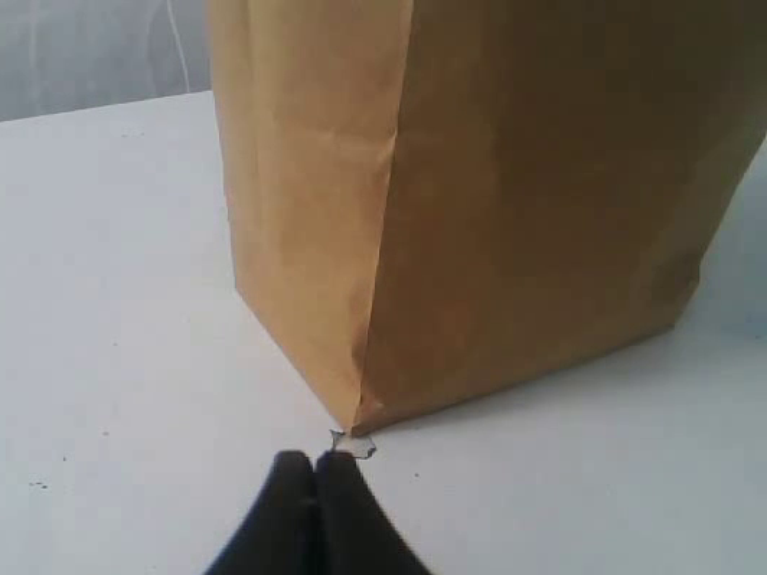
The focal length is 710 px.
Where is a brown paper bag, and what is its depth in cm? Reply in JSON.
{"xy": [480, 190], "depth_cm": 25.7}
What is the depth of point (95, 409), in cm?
34.2
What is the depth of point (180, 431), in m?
0.327
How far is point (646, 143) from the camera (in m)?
0.272
